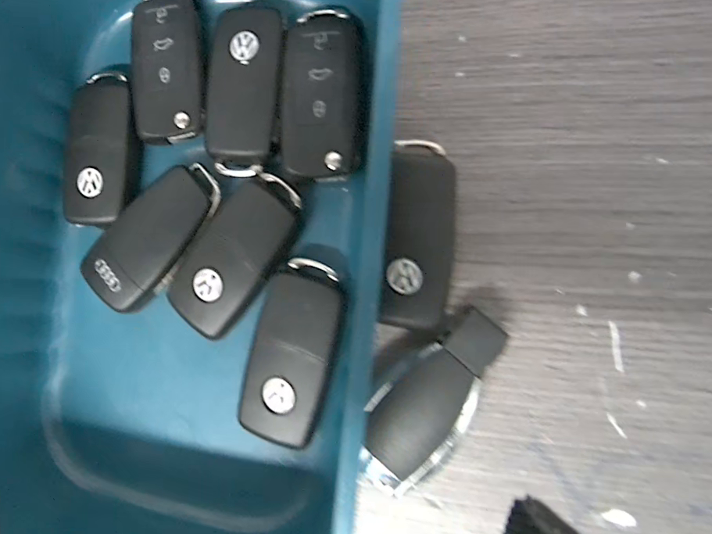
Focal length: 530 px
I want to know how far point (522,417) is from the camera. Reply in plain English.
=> Relative to the camera, point (522,417) sits at a depth of 22.1 centimetres.
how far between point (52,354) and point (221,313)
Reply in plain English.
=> The Euclidean distance from point (52,354) to point (221,313) measures 9.1 centimetres.
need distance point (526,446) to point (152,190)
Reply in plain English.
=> The distance of point (526,446) from point (152,190) is about 17.8 centimetres.
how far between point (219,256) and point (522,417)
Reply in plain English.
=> As the crow flies, point (219,256) to point (522,417) is 13.3 centimetres.
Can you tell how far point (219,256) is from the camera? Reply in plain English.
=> From the lens, point (219,256) is about 21.5 centimetres away.
